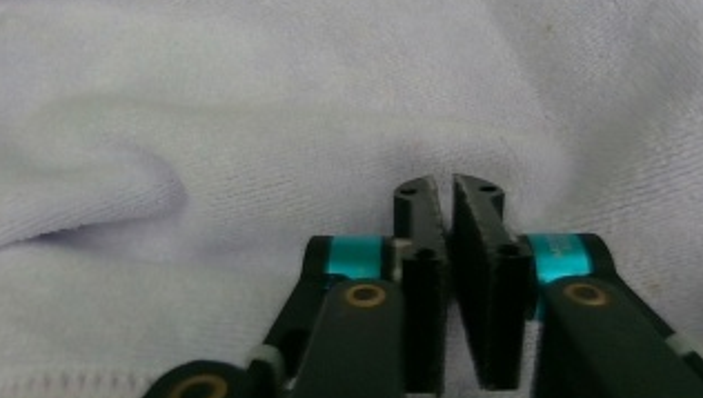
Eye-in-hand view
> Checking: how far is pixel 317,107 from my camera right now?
Approximately 0.17 meters
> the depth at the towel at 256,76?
Approximately 0.18 meters
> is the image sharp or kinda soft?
It's a bit soft and grainy, with little fine detail.
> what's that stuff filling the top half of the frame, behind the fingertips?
It's a pale, wrinkled towel-like cloth.
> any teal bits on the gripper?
Yes, on both sides.
